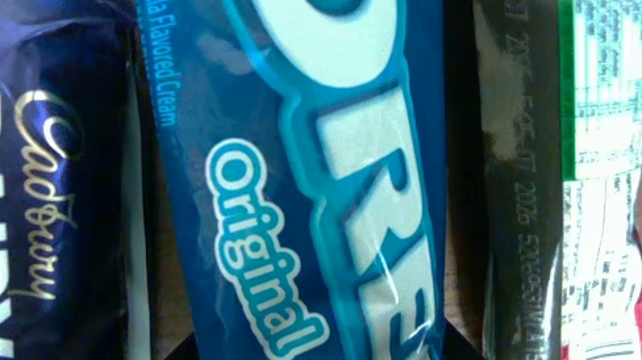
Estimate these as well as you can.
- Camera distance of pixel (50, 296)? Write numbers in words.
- six centimetres
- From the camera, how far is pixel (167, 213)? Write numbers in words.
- nine centimetres
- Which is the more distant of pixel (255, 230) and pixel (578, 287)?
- pixel (578, 287)
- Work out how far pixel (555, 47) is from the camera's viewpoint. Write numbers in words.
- seven centimetres
